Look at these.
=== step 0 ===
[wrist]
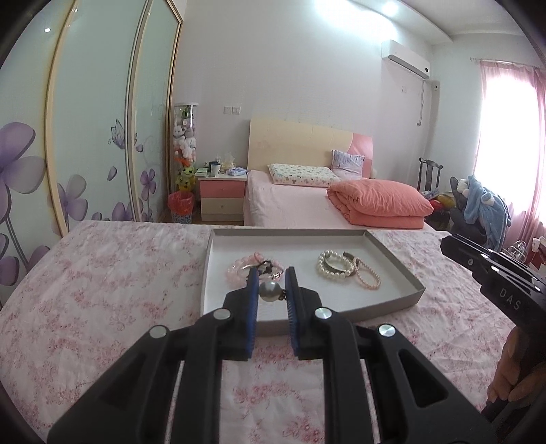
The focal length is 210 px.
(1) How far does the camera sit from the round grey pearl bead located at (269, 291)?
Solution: Approx. 0.118 meters.
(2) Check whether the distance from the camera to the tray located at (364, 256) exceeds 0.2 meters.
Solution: Yep.
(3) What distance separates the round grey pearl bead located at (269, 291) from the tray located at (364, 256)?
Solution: Approx. 0.334 meters.
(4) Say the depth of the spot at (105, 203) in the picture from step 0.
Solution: Approx. 0.965 meters.
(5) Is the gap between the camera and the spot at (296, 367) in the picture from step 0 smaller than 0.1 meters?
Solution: Nope.
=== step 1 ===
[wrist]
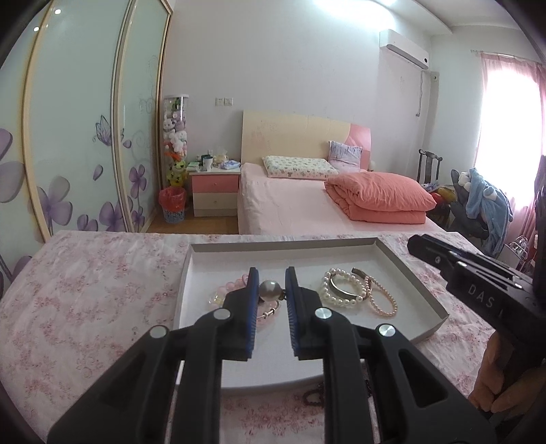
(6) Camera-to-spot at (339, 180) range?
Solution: Approx. 1.381 meters.
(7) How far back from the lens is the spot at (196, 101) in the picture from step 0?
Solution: Approx. 1.837 meters.
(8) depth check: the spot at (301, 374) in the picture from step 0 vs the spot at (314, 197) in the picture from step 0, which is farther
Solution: The spot at (314, 197) in the picture from step 0.
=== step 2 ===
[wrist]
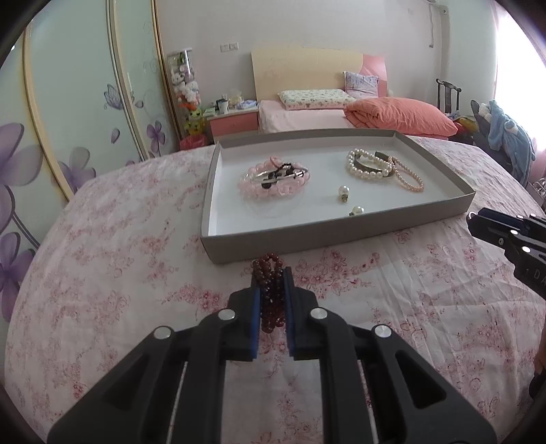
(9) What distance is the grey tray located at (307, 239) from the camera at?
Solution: Approx. 0.170 meters.
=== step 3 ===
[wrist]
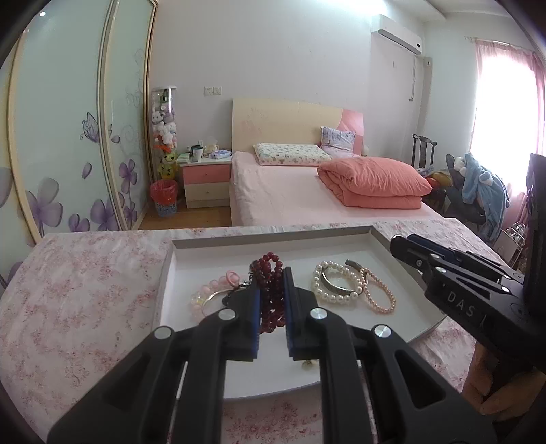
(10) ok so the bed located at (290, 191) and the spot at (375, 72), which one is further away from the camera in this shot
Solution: The spot at (375, 72).
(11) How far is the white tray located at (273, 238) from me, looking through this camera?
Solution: Approx. 0.304 meters.
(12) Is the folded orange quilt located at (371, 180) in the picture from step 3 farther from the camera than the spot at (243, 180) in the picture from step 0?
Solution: Nope.
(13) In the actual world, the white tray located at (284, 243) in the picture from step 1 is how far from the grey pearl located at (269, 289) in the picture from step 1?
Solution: Approx. 0.205 meters.
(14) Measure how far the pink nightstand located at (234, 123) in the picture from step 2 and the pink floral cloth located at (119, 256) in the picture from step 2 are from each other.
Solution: Approx. 1.803 meters.
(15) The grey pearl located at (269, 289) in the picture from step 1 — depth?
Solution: Approx. 0.119 meters.
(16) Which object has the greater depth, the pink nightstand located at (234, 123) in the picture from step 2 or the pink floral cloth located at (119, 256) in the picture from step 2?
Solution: The pink nightstand.
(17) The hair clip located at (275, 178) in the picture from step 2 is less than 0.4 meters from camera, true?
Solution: Yep.
